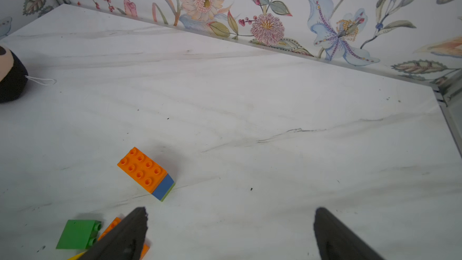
- The green brick near [78, 238]: how far above or below the gripper axis, as the wrist camera sees it?
- Down: 148 mm.
- Along the approach axis only, how far from the fingertips to the green brick near [78, 238]?
- 80 mm.
- How far is the orange brick near [136, 164] beyond where the jaws currently end, along the gripper axis?
- 131 mm.
